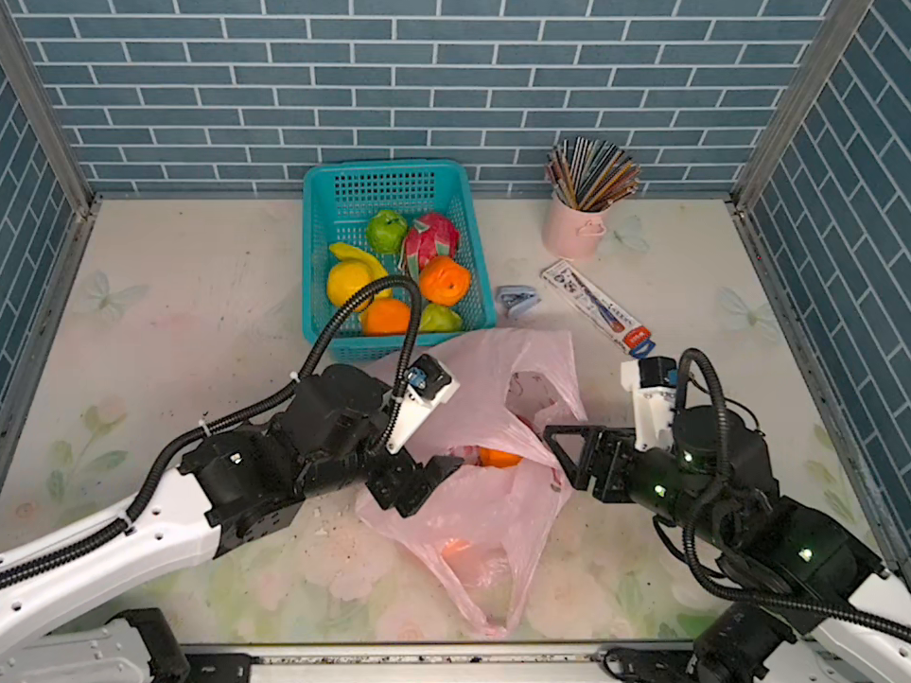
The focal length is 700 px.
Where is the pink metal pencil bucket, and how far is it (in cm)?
(570, 234), 110.1 cm
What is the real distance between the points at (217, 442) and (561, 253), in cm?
73.3
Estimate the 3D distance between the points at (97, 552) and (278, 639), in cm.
40.4
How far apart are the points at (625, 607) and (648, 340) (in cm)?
38.7
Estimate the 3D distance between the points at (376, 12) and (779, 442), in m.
0.809
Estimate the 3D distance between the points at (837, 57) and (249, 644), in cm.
112.4
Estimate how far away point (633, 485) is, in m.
0.663
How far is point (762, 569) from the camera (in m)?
0.546
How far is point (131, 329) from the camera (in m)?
1.067
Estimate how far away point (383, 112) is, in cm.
113.7
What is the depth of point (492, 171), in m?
1.221
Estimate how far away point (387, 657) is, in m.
0.787
